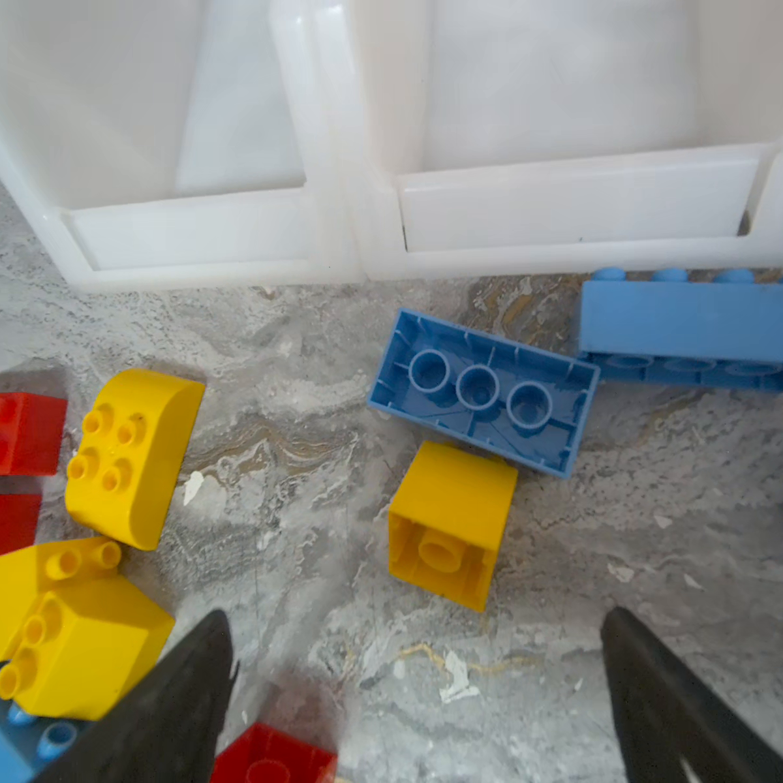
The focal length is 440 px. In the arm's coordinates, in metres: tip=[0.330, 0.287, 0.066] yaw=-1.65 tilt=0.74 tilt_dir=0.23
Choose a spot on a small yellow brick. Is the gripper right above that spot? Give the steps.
Small yellow brick: pixel (450, 525)
Where the gripper would land: (448, 592)
Offset right in the picture ≈ 0.004 m
Offset up in the picture ≈ 0.019 m
Picture right, in the arm's axes = (cos(yaw), sin(yaw)) = (cos(-1.65), sin(-1.65)) = (-0.079, -0.997)
Picture up, in the arm's axes = (-sin(yaw), cos(yaw)) = (0.997, -0.079)
Move = offset right × picture right + offset up × picture up = 0.004 × (-0.079, -0.997) + 0.019 × (0.997, -0.079) = (0.019, -0.005) m
Target = tip + move = (0.330, 0.287) + (0.019, -0.005) = (0.349, 0.282) m
Length of the move = √(0.019² + (-0.005)²) = 0.01965 m
Lined up (within 0.02 m)? 0.01965 < 0.02, so yes
